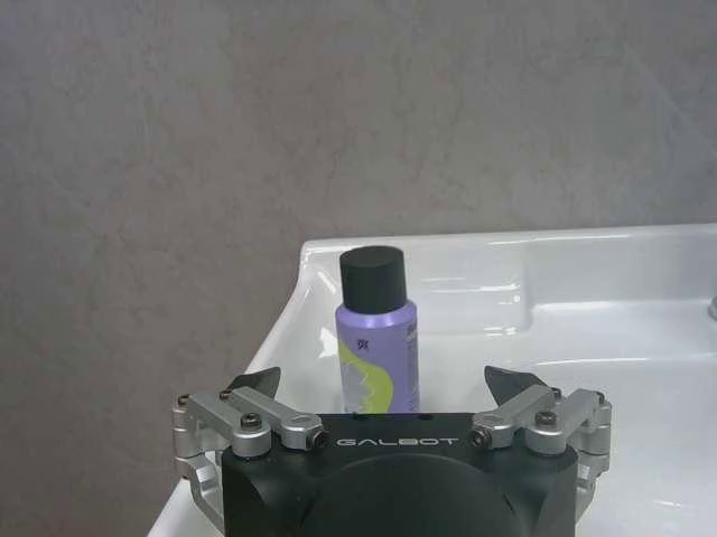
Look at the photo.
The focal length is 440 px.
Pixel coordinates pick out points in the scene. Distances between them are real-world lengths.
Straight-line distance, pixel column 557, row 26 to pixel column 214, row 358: 48.8 cm.
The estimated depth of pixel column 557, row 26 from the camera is 36.6 cm.
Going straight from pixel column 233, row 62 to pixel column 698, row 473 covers 47.0 cm.
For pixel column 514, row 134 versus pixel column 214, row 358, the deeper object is pixel column 214, row 358.
